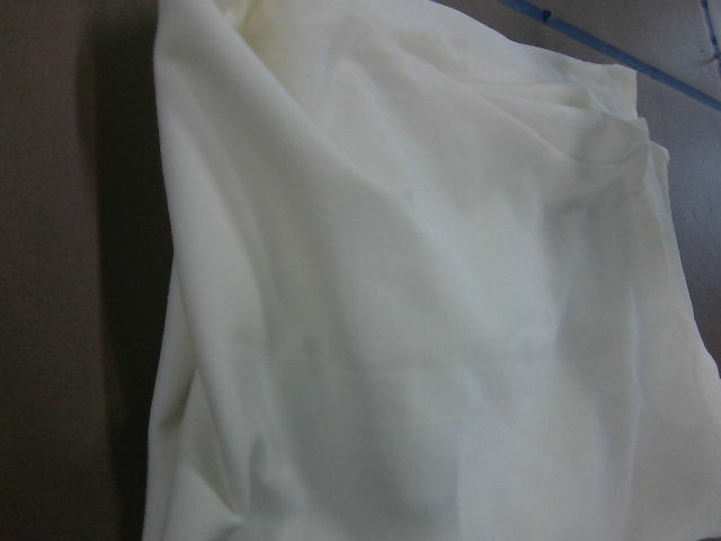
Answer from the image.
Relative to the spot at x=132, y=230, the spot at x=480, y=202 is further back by 0.080 metres.
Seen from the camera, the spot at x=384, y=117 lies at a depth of 0.211 metres.
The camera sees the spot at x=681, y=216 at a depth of 0.364 metres.
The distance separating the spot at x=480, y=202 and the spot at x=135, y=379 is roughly 0.159 metres.
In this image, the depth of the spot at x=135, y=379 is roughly 0.148 metres.
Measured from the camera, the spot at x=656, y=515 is 0.271 metres away.
